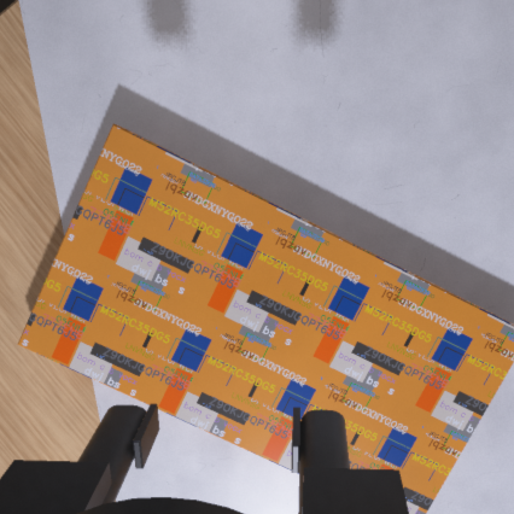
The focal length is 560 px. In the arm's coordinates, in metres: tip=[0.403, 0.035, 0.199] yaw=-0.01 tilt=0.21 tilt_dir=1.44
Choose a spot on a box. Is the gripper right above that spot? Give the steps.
Box: pixel (263, 321)
Going straight down, the gripper lands at: (250, 333)
Error right in the picture ≈ 0.006 m
Error up in the picture ≈ 0.006 m
Picture right, in the arm's axes = (cos(yaw), sin(yaw)) = (cos(-0.01), sin(-0.01)) = (1.000, -0.010)
Picture up, in the arm's axes = (-sin(yaw), cos(yaw)) = (0.010, 1.000)
Move = error right × picture right + error up × picture up = 0.006 × (1.000, -0.010) + 0.006 × (0.010, 1.000) = (0.006, 0.006) m
Target = tip + move = (0.403, 0.035) + (0.006, 0.006) = (0.409, 0.041) m
Length of the move = √(0.006² + 0.006²) = 0.008 m
Lined up (within 0.02 m)? 0.008 < 0.02, so yes
